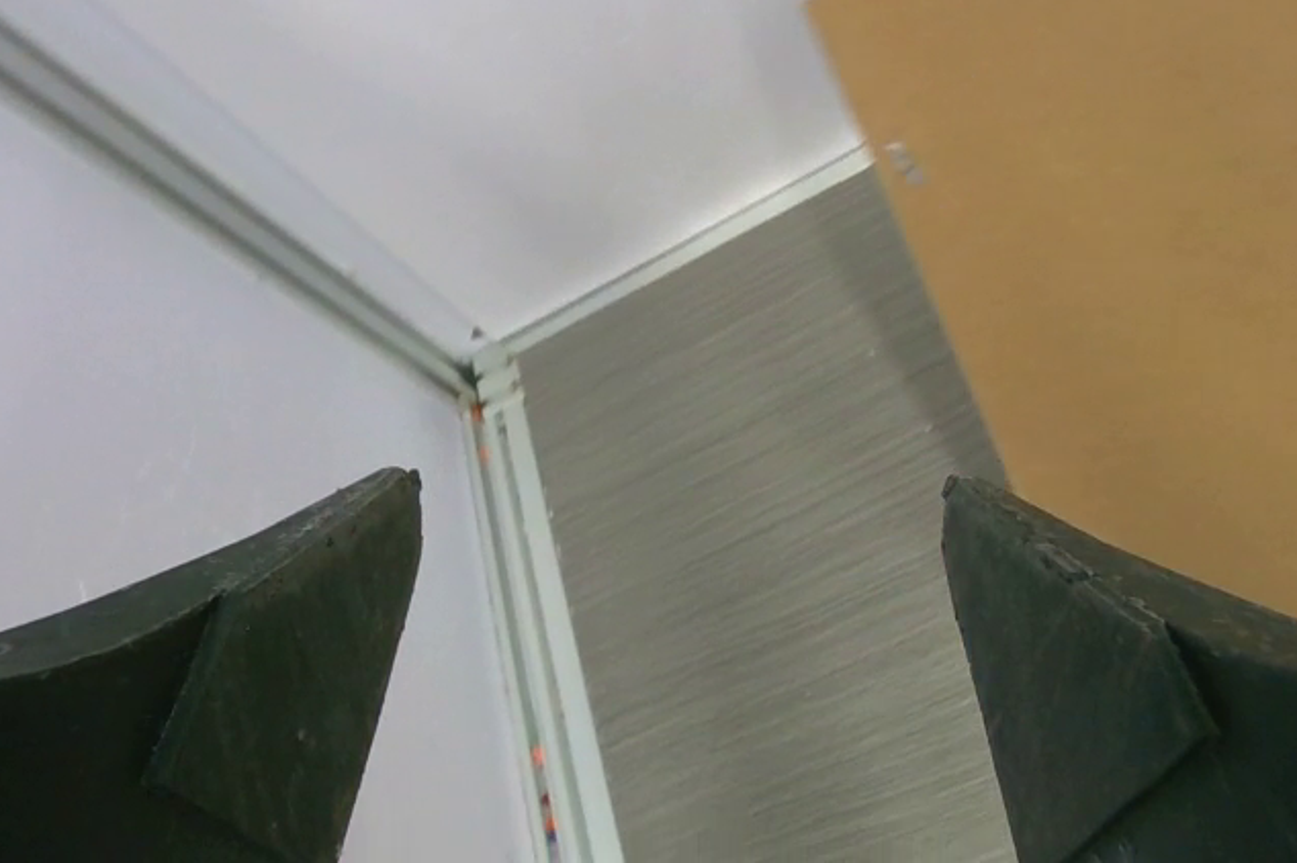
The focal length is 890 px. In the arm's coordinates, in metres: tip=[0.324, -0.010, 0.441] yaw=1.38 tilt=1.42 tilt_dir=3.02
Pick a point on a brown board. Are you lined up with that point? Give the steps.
Brown board: pixel (1208, 80)
Spot straight below the gripper: (993, 765)
Error right in the picture ≈ 0.149 m
Error up in the picture ≈ 0.219 m
Picture right, in the arm's axes = (cos(yaw), sin(yaw)) = (cos(1.38), sin(1.38)) = (0.190, 0.982)
Picture up, in the arm's axes = (-sin(yaw), cos(yaw)) = (-0.982, 0.190)
Move = error right × picture right + error up × picture up = 0.149 × (0.190, 0.982) + 0.219 × (-0.982, 0.190) = (-0.187, 0.188) m
Goal = tip + move = (0.324, -0.010) + (-0.187, 0.188) = (0.137, 0.178) m
Length of the move = √((-0.187)² + 0.188²) = 0.265 m
Lined up (within 0.02 m)? 0.265 ≥ 0.02, so no
